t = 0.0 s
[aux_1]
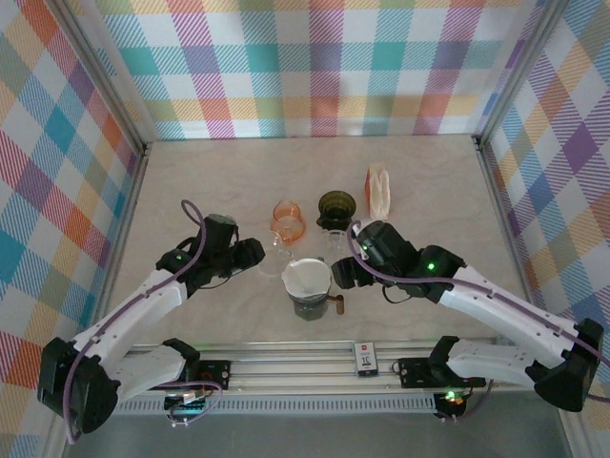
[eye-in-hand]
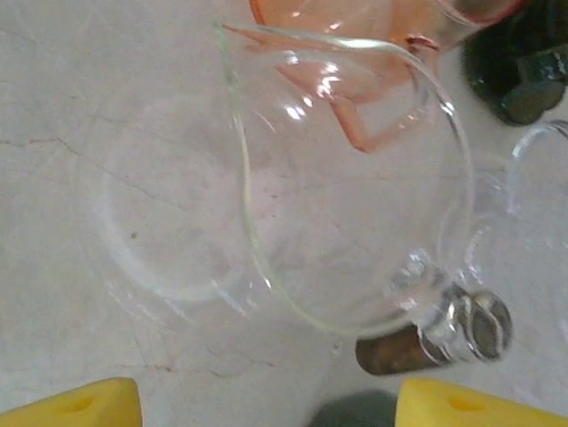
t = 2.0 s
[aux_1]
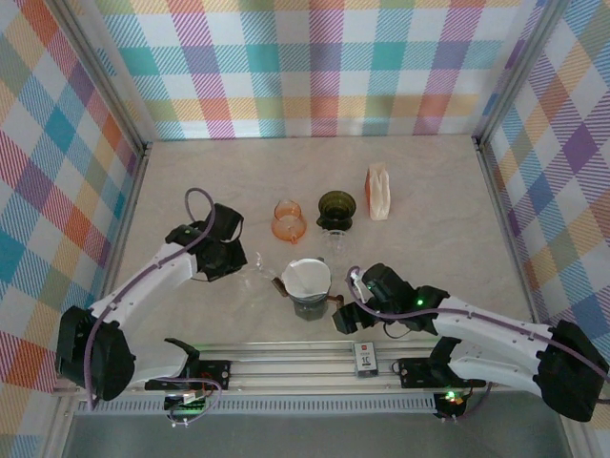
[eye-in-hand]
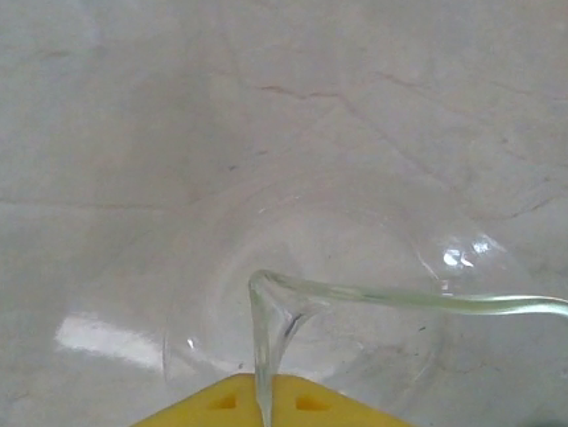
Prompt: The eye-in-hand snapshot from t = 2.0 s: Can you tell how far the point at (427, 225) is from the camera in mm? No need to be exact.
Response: around 200 mm

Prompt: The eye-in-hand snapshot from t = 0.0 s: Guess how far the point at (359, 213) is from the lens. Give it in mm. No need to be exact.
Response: around 270 mm

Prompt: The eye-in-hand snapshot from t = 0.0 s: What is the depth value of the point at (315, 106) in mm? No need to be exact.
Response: around 254 mm

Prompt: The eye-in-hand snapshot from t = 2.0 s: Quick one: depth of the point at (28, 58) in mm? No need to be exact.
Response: around 159 mm

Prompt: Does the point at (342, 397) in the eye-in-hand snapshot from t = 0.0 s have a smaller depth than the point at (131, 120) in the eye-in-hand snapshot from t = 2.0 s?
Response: no

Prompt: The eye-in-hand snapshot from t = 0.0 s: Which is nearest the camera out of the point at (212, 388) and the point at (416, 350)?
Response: the point at (416, 350)

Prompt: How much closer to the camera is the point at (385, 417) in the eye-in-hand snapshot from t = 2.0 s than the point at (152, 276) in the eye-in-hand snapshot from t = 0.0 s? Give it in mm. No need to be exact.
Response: 137 mm

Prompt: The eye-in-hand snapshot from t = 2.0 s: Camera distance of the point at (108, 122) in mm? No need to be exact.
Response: around 168 mm

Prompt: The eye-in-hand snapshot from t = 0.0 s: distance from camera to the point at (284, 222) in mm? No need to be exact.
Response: around 246 mm

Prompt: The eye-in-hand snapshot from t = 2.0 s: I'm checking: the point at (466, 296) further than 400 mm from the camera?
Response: no

